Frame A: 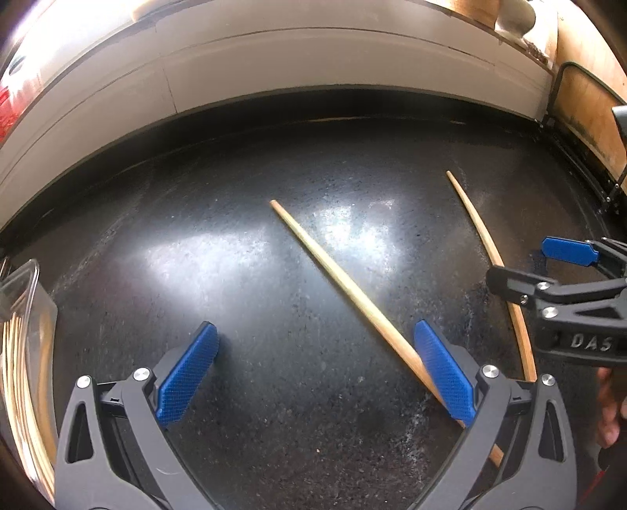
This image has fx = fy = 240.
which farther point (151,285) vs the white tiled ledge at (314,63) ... the white tiled ledge at (314,63)
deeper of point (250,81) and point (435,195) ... point (250,81)
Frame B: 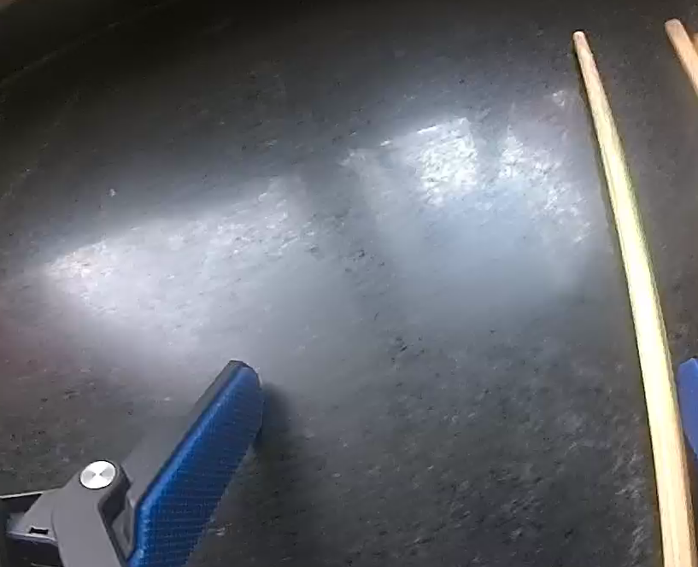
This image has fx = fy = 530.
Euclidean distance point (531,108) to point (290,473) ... 125 millimeters
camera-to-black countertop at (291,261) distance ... 142 millimeters
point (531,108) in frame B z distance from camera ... 149 millimeters
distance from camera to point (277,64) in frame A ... 197 millimeters
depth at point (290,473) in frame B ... 118 millimeters
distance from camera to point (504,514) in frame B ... 104 millimeters
